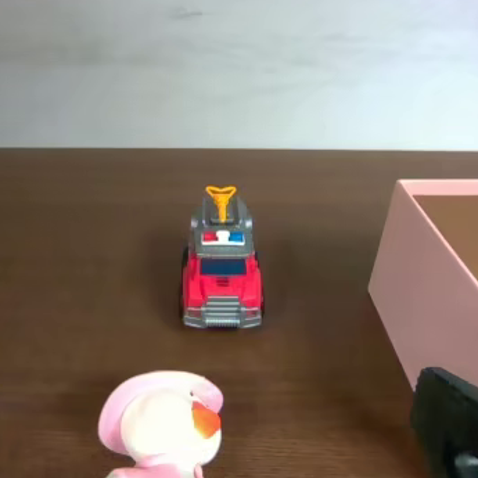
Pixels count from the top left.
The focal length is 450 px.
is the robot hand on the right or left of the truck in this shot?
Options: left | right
left
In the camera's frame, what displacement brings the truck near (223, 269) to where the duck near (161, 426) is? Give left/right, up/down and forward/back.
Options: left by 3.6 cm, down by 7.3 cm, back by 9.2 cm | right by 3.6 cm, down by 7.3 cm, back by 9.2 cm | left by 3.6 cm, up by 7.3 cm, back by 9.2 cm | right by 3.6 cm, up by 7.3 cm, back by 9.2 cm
left by 3.6 cm, down by 7.3 cm, back by 9.2 cm
